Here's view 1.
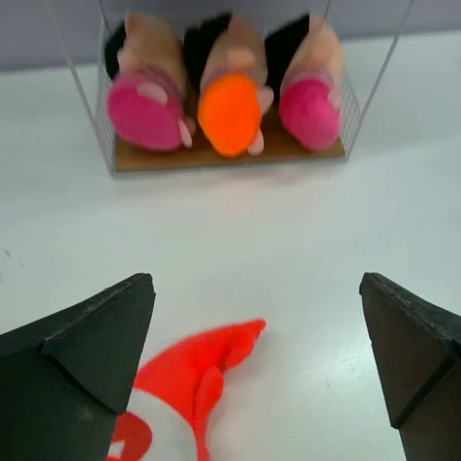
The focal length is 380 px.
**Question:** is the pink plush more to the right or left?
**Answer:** Right

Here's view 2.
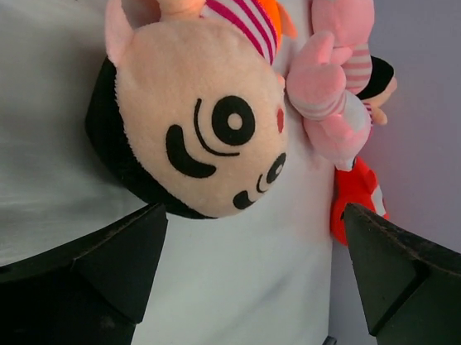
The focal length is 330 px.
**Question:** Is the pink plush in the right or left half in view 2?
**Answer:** Right

